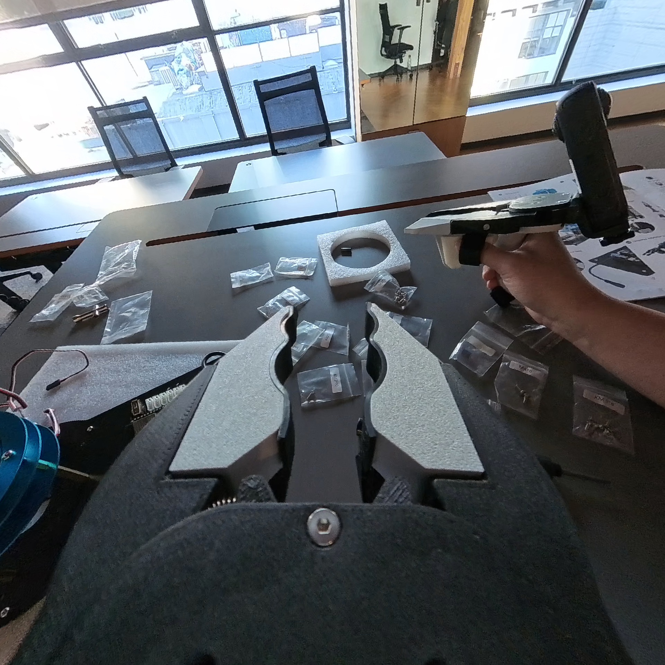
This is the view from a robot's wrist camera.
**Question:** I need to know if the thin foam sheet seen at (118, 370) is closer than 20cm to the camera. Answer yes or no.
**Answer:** No

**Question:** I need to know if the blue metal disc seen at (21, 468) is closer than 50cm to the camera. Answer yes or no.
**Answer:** Yes

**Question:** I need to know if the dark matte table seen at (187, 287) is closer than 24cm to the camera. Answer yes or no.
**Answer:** No

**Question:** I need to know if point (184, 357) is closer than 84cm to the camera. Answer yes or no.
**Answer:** Yes

